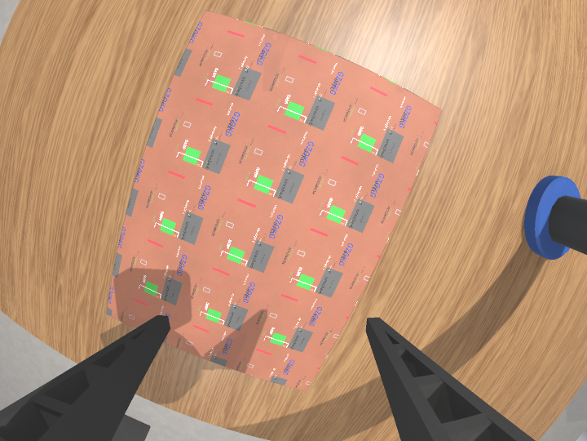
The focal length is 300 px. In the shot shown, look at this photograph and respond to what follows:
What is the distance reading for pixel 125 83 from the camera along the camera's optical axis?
21.4 centimetres

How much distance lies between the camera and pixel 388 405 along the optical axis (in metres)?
0.287

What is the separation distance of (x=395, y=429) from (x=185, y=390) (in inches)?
9.95

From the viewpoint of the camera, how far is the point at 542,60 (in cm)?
21.6

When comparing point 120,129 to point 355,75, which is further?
point 120,129

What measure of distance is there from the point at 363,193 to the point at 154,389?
295 mm

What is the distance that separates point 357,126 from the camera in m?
0.189

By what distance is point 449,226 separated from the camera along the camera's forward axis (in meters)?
0.247

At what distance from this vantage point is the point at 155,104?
0.219 m

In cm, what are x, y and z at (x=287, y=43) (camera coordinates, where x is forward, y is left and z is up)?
(17.7, 0.4, 11.6)

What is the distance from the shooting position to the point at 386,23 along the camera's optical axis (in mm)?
211

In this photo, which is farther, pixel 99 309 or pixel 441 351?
pixel 441 351

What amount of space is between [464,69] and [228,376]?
0.368 metres

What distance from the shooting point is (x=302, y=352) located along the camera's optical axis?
0.221 metres

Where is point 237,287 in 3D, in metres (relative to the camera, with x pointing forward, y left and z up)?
(0.208, 0.040, -0.048)

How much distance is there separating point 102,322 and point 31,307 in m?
0.113

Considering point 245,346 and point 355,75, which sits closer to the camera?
point 355,75
